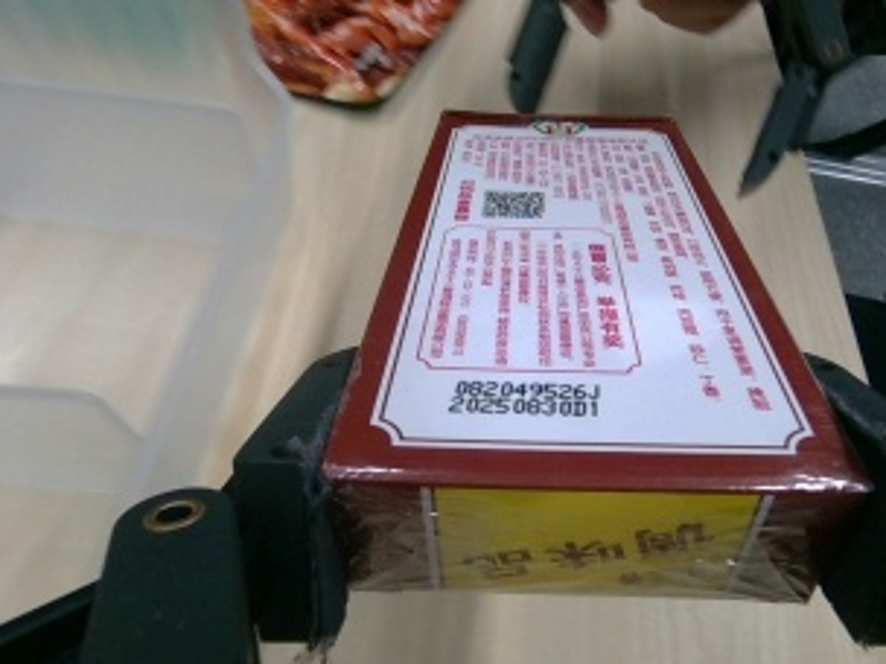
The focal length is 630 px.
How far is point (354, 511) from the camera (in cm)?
7.1
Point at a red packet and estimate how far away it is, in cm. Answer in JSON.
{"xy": [342, 48], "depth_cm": 30.5}
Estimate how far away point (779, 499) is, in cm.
6.8
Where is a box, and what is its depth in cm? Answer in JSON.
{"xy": [587, 444], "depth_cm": 7.1}
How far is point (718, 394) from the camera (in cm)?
7.7
